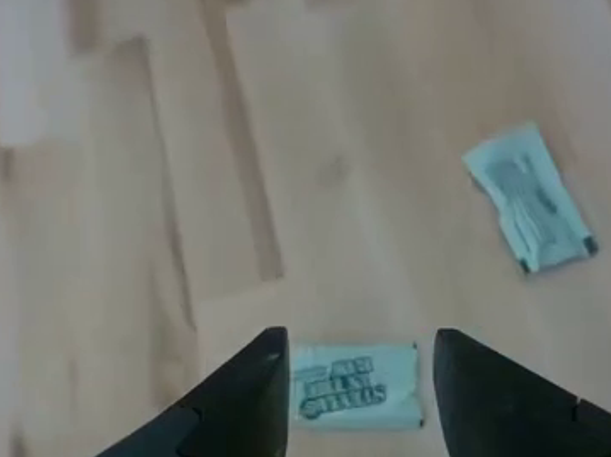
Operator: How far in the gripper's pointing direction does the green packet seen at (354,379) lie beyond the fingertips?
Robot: Roughly 87 millimeters.
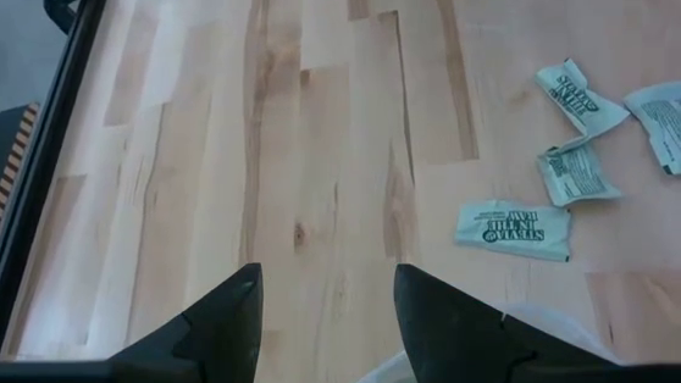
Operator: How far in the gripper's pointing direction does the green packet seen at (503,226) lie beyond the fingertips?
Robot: Roughly 126 millimeters.
